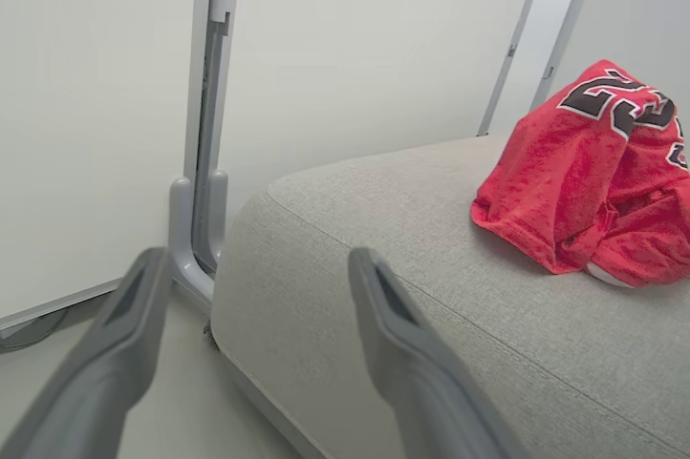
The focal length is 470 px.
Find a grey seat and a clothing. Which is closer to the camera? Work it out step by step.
Grey seat: at (656, 384), depth ~ 30.9 cm
Clothing: at (592, 198), depth ~ 38.9 cm
Compare the depths: 30.9 < 38.9
Closer: grey seat
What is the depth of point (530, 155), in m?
0.44
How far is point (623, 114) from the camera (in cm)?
38.2
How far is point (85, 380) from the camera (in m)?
0.07
